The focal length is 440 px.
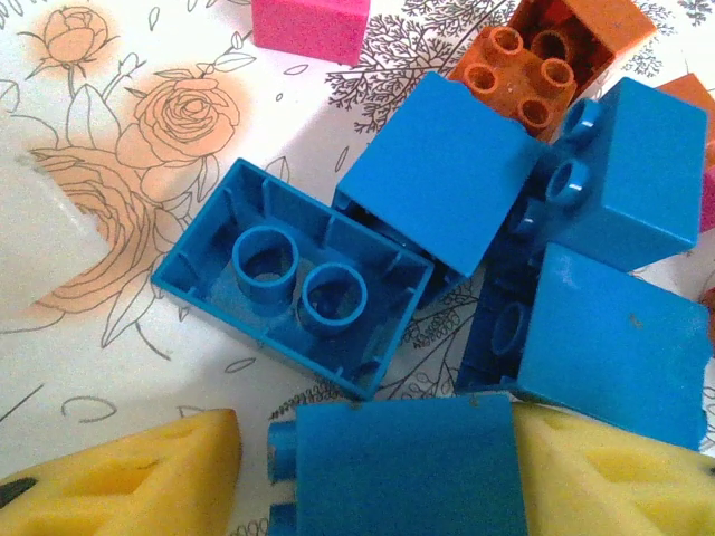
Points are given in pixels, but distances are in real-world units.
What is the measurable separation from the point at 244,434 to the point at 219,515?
18 millimetres

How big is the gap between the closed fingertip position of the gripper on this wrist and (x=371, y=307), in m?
0.028

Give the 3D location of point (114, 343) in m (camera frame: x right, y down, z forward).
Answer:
(-0.056, 0.017, 0.098)

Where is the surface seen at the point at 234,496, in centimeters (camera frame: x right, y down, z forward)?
(-2.7, 4.8, 9.2)

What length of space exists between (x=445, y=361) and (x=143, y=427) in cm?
7.2

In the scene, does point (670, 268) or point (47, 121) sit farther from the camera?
point (670, 268)

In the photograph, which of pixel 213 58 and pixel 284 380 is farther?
pixel 213 58

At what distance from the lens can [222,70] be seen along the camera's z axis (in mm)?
125

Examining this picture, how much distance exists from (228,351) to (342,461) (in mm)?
44

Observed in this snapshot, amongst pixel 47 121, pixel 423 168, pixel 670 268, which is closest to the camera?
pixel 423 168

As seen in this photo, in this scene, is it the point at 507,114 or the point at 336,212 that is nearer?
the point at 336,212

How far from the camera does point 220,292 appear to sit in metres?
0.101

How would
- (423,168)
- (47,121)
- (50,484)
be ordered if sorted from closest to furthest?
(50,484)
(423,168)
(47,121)

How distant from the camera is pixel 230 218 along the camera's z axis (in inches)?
3.96

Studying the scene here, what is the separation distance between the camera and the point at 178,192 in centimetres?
11.1

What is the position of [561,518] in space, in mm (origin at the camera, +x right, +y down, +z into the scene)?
(31, 39, 67)

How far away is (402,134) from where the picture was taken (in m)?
0.091

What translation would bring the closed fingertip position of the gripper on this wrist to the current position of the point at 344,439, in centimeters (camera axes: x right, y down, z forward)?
(-0.5, -0.6, -2.2)

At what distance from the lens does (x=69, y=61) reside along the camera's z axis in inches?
4.60

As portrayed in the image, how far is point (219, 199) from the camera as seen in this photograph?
3.55 inches

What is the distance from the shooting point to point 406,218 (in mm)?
85

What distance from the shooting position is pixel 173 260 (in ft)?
0.276

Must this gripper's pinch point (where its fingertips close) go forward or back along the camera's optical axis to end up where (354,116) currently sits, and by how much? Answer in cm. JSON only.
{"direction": "forward", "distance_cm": 3.4}

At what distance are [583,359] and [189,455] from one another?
0.240ft

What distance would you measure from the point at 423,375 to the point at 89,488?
0.072 m

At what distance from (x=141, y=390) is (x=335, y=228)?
5.6cm

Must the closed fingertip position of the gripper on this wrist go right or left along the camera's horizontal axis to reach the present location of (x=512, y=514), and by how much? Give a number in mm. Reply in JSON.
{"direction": "right", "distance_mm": 23}
